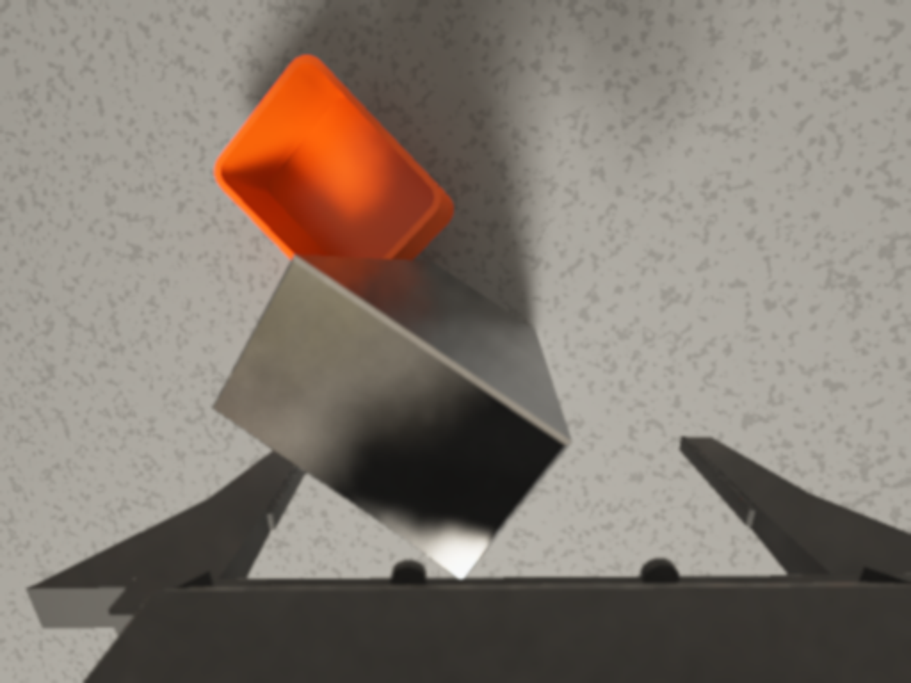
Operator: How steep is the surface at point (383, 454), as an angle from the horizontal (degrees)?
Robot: 0°.
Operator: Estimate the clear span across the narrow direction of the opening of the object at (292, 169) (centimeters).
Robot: 5.4 centimetres.
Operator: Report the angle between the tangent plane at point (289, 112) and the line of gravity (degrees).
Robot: 0°.
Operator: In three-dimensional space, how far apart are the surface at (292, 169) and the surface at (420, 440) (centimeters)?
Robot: 16.4 centimetres.
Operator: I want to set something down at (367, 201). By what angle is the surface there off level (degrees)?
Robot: 0°.
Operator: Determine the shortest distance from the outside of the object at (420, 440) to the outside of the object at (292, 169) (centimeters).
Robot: 0.7 centimetres.
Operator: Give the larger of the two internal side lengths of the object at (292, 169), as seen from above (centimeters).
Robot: 6.8 centimetres.
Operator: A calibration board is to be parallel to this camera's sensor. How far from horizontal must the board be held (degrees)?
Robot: 13°.
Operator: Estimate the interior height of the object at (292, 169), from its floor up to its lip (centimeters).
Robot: 3.2 centimetres.
